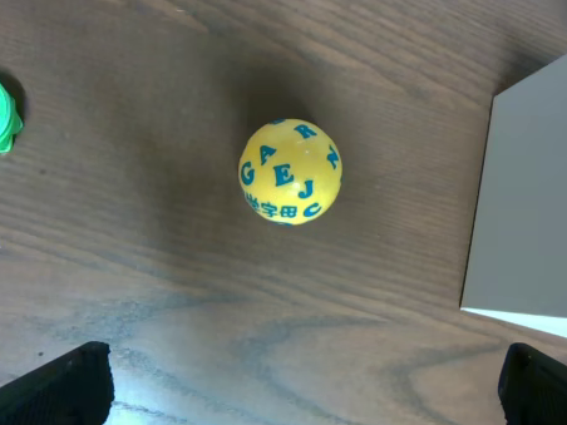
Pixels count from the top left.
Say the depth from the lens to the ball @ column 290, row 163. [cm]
Roughly 23.1 centimetres
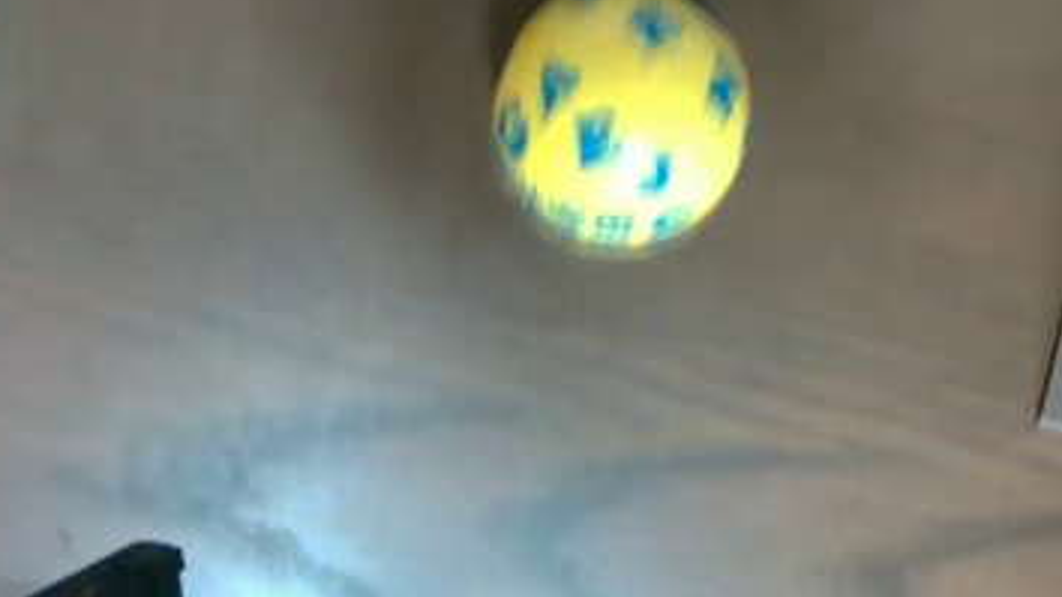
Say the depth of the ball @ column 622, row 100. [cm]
Roughly 22.2 centimetres
